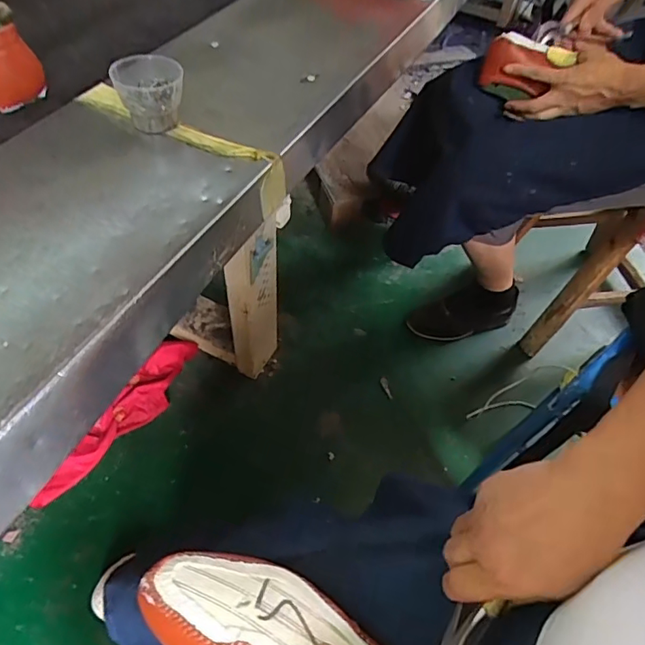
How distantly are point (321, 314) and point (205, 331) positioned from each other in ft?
0.95

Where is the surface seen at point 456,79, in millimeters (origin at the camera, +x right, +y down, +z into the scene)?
(236, -428, 891)

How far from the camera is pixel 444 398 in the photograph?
44.54 inches

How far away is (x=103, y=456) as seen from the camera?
39.76 inches

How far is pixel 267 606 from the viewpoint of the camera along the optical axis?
37.5 cm

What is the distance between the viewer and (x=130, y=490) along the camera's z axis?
0.97 m

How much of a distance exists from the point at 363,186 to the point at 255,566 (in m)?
1.11

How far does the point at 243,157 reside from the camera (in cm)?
47.7

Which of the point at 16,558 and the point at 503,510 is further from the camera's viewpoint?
the point at 16,558

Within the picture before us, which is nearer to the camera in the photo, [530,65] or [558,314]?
[530,65]

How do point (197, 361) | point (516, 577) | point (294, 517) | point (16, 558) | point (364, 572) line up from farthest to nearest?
point (197, 361)
point (16, 558)
point (294, 517)
point (364, 572)
point (516, 577)

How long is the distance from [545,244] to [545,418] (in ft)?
2.69

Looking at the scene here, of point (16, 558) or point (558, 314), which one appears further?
point (558, 314)

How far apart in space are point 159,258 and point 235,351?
2.072 feet

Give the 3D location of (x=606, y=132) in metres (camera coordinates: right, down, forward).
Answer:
(0.450, -0.301, 0.802)

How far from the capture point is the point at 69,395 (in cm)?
33.3

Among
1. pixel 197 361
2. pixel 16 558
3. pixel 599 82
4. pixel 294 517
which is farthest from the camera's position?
pixel 197 361

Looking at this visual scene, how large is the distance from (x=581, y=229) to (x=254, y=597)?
1.28m

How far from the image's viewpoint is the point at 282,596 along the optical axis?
0.39m

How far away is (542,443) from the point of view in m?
0.68

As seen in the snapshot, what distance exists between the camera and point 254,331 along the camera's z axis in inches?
37.86

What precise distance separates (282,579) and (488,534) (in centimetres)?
16.7

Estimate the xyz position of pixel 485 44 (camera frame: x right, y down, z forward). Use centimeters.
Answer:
(69.8, -119.6, 217.2)
